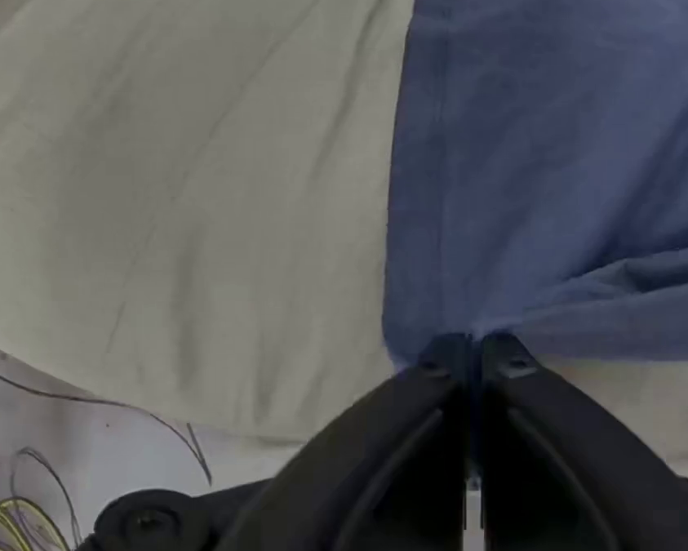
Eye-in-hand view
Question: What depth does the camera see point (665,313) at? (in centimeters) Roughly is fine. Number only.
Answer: 15

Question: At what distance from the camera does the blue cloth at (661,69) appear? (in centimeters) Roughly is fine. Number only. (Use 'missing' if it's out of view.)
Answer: 17

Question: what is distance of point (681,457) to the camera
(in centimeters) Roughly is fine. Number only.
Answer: 14

